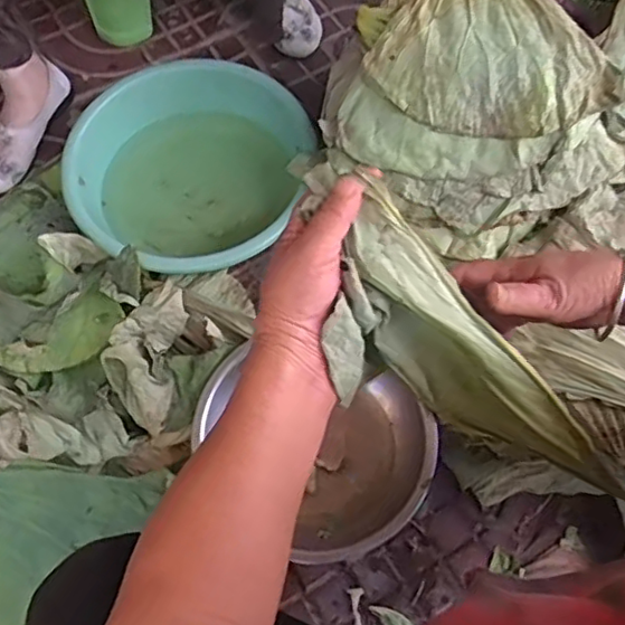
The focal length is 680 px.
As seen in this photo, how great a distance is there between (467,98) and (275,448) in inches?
21.93

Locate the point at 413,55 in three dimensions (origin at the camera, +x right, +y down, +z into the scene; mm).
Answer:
(118, -301, 799)

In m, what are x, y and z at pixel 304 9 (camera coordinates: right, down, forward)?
(-0.013, -0.497, 1.116)

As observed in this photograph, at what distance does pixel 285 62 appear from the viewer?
1108 millimetres

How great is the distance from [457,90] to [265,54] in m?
0.440

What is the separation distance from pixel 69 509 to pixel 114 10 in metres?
0.785

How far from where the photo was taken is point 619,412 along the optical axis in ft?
2.386

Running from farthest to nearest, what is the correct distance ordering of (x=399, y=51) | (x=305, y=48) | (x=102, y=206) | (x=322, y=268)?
(x=305, y=48) > (x=102, y=206) > (x=399, y=51) > (x=322, y=268)

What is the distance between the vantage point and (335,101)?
0.872 m

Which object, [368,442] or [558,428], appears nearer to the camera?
[558,428]

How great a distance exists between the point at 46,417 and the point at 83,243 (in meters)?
0.225

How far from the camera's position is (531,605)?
12.38 inches

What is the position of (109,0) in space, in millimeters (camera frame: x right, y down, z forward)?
(-329, -504, 1090)

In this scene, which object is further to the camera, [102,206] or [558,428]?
[102,206]

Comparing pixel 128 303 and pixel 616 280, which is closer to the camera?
pixel 616 280

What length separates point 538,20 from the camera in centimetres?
79.7

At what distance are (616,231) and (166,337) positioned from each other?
22.42 inches

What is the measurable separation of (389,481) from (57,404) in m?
0.409

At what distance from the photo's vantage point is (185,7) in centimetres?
117.7

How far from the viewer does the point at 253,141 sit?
1010 mm

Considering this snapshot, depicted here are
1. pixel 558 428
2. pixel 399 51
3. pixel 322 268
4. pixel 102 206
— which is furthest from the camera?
pixel 102 206

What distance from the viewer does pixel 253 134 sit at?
39.47 inches

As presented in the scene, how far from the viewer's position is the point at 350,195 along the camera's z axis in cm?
40.3
